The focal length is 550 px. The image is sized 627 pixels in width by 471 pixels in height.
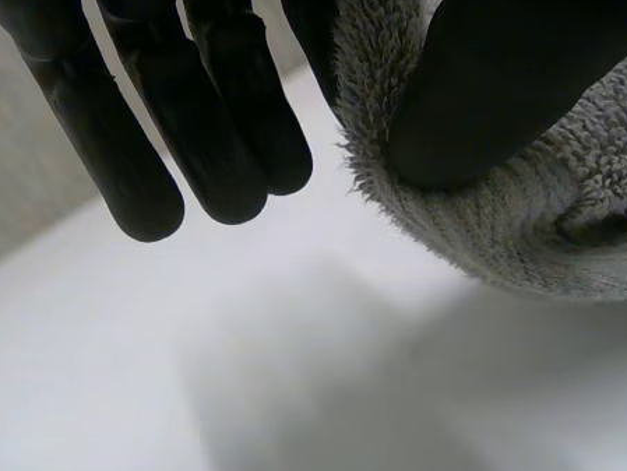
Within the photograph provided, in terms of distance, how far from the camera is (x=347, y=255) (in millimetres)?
300

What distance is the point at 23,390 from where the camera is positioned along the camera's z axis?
34.4 cm

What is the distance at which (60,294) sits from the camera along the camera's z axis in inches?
17.66

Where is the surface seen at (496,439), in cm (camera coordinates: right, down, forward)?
(5.8, 6.5, 17.7)

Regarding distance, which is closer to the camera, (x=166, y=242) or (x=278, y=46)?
(x=166, y=242)

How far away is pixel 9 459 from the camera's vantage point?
289mm

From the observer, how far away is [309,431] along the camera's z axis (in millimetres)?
213

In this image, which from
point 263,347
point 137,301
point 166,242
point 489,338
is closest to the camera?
point 489,338

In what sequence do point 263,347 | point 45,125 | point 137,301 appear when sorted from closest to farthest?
1. point 263,347
2. point 137,301
3. point 45,125

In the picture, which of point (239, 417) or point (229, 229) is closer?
point (239, 417)

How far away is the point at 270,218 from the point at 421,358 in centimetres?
18.7

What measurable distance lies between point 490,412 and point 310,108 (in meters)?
0.402

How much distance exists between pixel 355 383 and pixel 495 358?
55mm

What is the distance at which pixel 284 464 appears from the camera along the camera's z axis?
0.205 metres

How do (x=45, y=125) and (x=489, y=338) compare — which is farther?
(x=45, y=125)

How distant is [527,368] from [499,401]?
0.016 meters

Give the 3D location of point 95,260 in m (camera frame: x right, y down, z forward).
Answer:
(-0.192, 0.022, 0.475)

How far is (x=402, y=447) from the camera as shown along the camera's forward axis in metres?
0.189

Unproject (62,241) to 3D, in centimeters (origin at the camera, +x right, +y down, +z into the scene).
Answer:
(-26.9, 0.6, 57.4)

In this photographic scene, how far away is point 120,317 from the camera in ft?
1.188

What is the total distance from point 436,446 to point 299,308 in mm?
113

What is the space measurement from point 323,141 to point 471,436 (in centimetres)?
30.5

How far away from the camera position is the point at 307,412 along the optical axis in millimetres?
221
